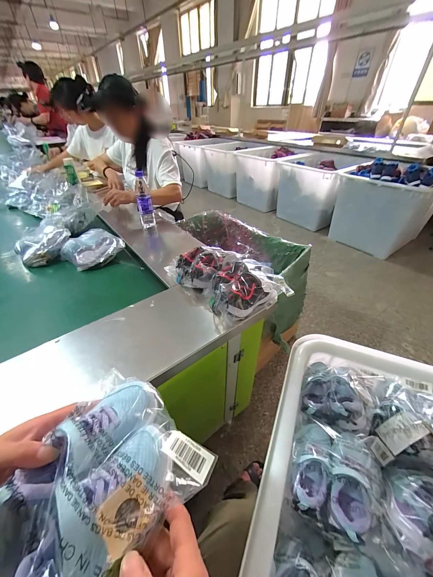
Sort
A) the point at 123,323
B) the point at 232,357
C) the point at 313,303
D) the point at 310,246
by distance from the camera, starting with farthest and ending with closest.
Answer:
the point at 313,303 > the point at 310,246 > the point at 232,357 > the point at 123,323

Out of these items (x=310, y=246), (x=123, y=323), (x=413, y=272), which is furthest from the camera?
(x=413, y=272)

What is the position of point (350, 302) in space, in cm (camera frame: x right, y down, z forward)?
(98.0, 10.5, 165.2)

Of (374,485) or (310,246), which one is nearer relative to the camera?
(374,485)

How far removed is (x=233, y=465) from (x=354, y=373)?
2.301ft

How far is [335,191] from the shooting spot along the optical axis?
218.9 centimetres

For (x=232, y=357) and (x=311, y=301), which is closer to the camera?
(x=232, y=357)

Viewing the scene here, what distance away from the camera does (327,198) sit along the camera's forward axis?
7.582ft

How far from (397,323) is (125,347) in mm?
1710

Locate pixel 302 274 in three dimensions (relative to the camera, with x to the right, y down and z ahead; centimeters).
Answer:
(40.9, -6.4, 106.9)

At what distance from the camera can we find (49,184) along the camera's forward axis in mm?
1388

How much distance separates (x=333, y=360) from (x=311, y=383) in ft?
0.351

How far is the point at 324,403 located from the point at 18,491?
0.513 meters

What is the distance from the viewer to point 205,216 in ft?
4.542

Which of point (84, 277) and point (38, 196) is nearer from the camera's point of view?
point (84, 277)

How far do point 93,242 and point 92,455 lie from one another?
2.574 feet

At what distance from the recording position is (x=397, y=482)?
400 mm

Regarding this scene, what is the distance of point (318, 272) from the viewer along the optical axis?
198.8 cm

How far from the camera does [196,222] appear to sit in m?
1.398

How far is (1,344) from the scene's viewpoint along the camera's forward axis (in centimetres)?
62.3

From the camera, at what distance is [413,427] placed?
1.392ft

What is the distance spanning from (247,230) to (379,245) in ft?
4.970

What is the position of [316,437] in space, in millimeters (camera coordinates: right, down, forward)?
(201, 300, 453)
